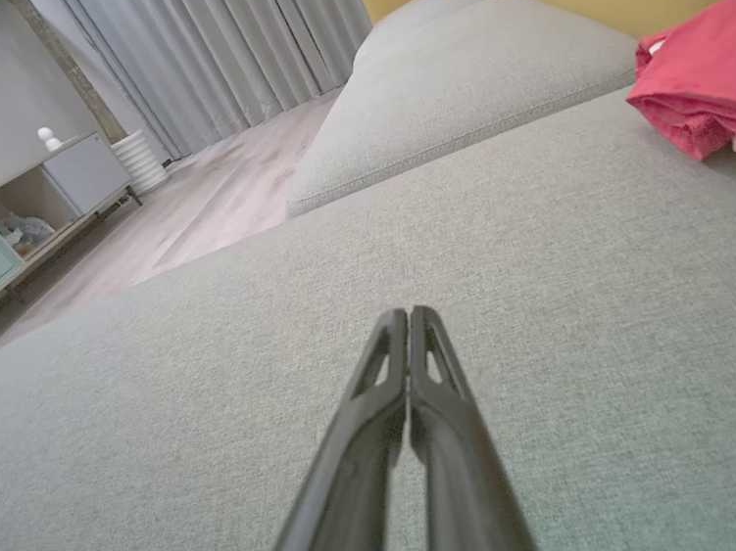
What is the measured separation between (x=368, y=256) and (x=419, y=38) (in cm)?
102.1

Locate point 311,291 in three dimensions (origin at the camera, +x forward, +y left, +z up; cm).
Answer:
(31.9, 3.7, -1.0)

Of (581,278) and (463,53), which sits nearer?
(581,278)

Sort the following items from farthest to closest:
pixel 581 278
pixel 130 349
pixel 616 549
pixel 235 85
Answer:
pixel 235 85, pixel 130 349, pixel 581 278, pixel 616 549

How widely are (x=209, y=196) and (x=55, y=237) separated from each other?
797 millimetres

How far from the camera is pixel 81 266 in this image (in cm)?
244.1

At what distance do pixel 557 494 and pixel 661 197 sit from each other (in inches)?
6.67

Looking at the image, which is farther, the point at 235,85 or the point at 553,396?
the point at 235,85

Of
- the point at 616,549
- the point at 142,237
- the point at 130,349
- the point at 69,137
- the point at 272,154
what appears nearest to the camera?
the point at 616,549

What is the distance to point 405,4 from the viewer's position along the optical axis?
8.196 feet

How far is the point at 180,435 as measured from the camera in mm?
263

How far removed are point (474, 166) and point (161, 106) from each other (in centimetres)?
400.8

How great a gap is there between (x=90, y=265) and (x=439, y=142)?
2.274 metres

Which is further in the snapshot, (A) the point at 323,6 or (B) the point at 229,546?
(A) the point at 323,6

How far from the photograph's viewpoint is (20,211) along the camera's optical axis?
2.633 metres

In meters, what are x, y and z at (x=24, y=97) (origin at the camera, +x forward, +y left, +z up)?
(2.918, 1.993, 1.039)

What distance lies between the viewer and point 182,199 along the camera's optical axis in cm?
271.0

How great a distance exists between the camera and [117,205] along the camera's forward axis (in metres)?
3.247

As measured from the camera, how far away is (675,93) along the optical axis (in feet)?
0.786

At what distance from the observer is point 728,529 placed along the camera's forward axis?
0.128 m

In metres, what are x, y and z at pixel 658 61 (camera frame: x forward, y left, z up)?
(0.286, -0.180, 0.134)

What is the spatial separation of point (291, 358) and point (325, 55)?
3.628m

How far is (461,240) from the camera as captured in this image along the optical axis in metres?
0.289
